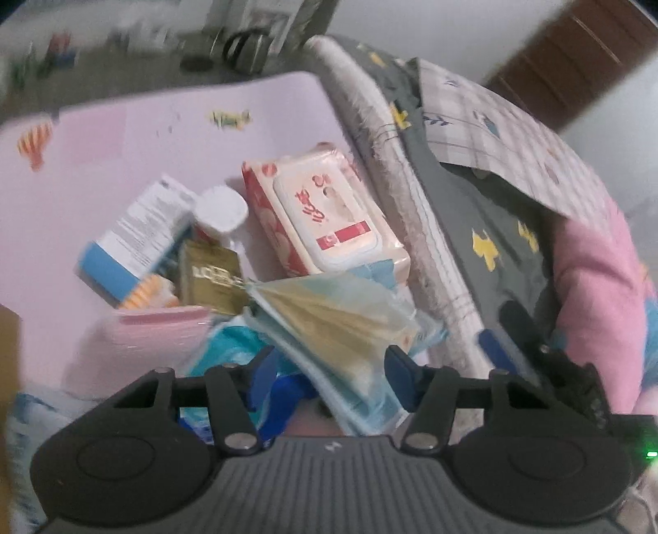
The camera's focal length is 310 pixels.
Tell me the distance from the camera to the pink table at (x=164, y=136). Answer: 309 mm
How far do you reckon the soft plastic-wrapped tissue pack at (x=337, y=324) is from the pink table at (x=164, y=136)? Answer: 316 mm
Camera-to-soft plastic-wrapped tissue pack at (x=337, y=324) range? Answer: 204 mm
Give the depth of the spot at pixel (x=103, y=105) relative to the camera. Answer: 285 mm
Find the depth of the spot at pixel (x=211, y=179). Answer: 315 mm
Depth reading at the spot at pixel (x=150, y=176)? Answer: 285 mm
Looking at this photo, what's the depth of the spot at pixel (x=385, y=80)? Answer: 439 mm
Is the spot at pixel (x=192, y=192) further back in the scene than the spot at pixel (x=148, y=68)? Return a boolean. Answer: false
